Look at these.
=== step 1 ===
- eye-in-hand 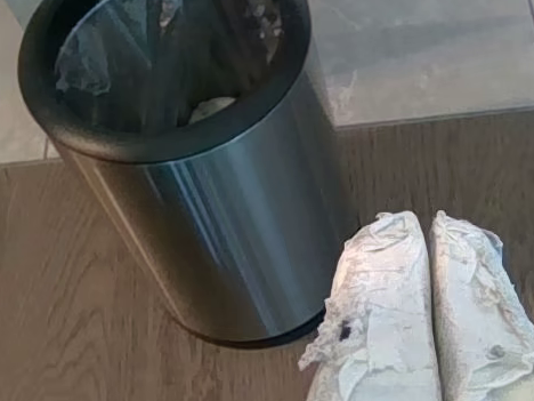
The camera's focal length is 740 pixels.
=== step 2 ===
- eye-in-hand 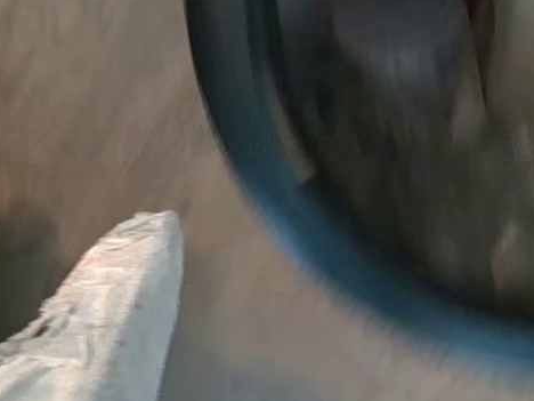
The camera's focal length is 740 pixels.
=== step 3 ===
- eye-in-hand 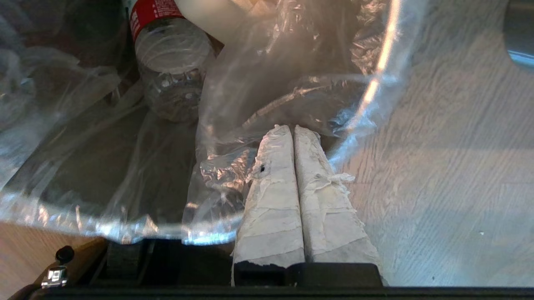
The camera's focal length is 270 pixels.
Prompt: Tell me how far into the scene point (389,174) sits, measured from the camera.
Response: 52.0 centimeters

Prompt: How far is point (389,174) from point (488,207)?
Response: 24.9 centimeters

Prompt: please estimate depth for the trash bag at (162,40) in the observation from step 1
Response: 67.2 centimeters

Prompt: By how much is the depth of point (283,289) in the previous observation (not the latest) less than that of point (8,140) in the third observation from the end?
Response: 39.6 centimeters

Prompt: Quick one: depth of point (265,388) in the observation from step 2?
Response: 62.0 centimeters

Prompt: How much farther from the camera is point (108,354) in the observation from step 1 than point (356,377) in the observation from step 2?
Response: 19.8 centimeters

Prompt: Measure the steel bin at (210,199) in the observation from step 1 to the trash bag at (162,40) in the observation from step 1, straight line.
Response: 18.5 centimeters

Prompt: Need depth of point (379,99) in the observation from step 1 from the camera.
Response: 92.9 centimeters

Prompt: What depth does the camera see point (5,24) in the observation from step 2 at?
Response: 54.6 centimeters

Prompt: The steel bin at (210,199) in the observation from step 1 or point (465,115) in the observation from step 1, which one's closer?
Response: The steel bin at (210,199) in the observation from step 1

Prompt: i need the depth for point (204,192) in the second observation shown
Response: 57.0 centimeters

